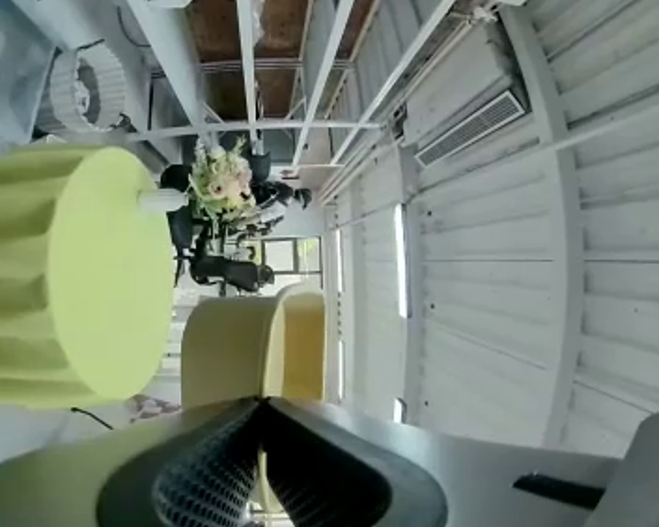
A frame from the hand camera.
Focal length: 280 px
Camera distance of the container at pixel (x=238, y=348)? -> 11.6 centimeters
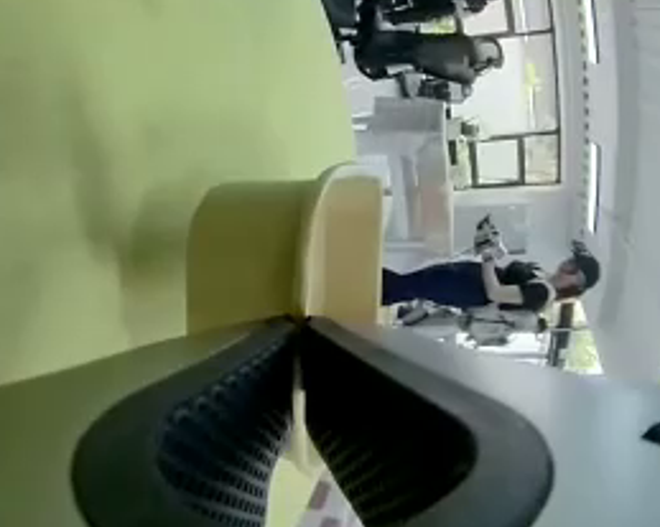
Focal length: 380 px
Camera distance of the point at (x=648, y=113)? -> 340.8 centimeters
